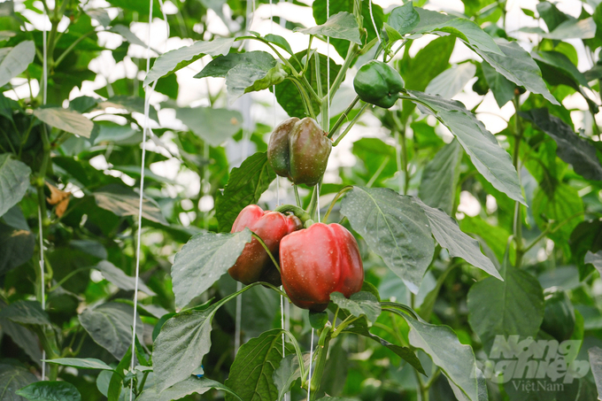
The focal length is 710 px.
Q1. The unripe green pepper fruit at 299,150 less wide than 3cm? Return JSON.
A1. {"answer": false}

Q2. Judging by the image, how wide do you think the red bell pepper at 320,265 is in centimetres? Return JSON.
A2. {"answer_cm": 8.5}

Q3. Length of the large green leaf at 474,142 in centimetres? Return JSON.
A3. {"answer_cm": 15.7}

